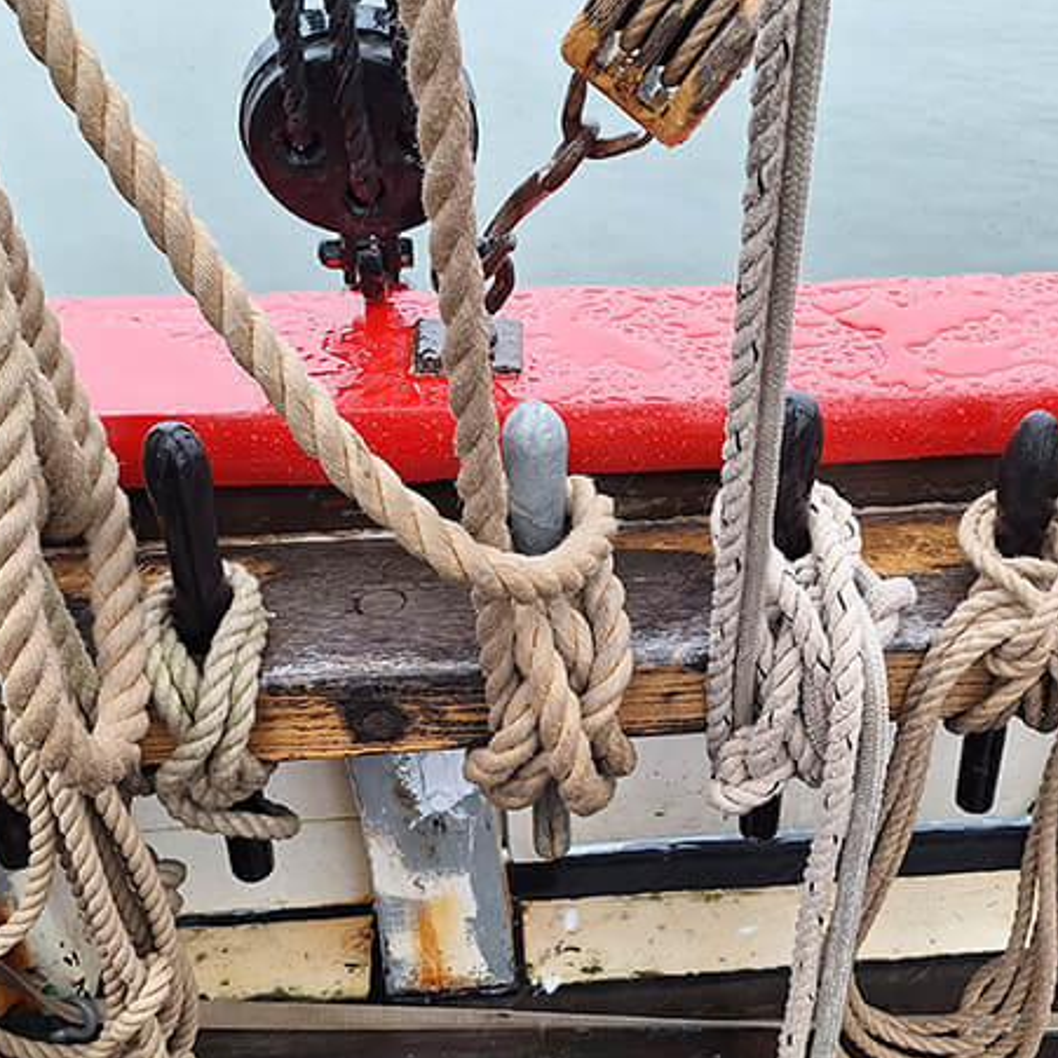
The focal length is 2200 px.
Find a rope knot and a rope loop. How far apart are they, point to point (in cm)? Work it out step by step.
Rope knot: at (557, 676), depth ~ 175.8 cm
Rope loop: at (1049, 695), depth ~ 191.1 cm
Offset in the image plane ~ 42.2 cm
Depth offset = 191.1 - 175.8 = 15.3 cm
Total distance = sqrt(offset in the image plane**2 + depth offset**2) = sqrt(42.2**2 + 15.3**2) = 44.9 cm
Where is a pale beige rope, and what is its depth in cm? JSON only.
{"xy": [829, 758], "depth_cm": 176.5}
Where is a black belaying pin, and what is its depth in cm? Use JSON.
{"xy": [789, 536], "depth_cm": 184.2}
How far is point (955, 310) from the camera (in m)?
2.286
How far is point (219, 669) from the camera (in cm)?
182.2
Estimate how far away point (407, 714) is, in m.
1.865
